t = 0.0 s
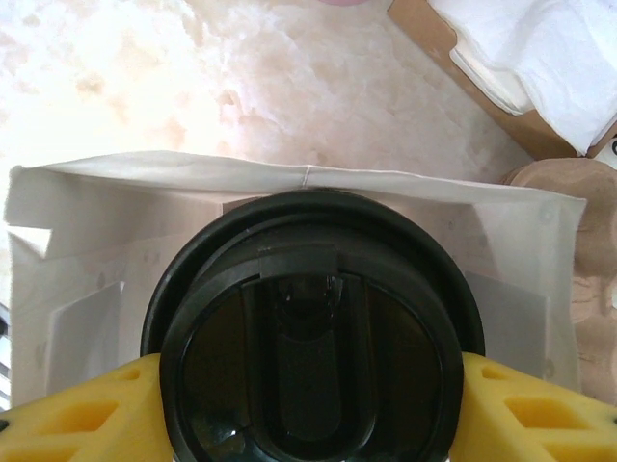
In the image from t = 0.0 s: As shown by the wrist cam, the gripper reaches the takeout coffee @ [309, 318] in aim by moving up.
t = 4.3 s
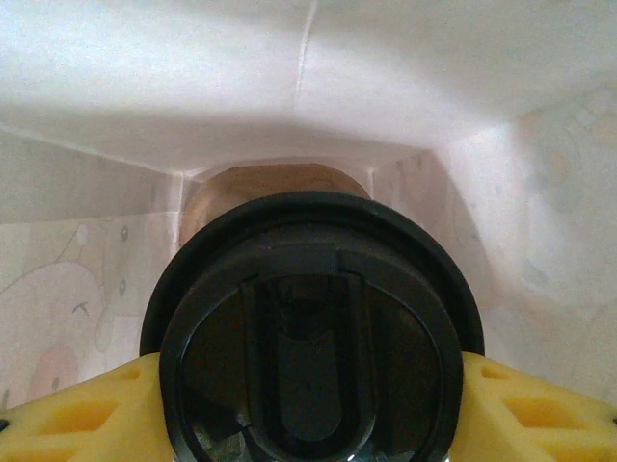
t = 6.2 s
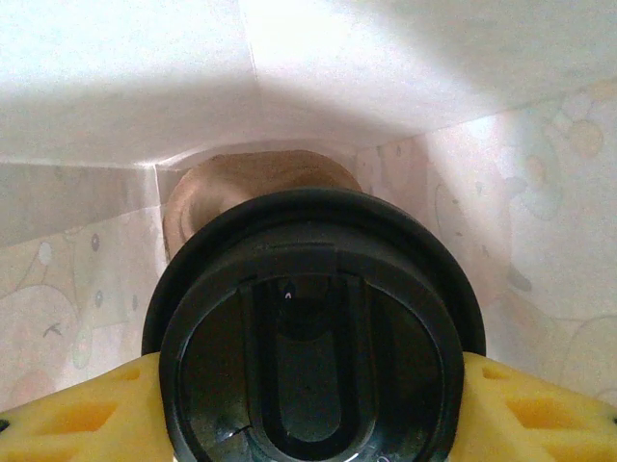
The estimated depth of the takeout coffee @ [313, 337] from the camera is 3 in.
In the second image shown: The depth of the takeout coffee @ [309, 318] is 3 in.
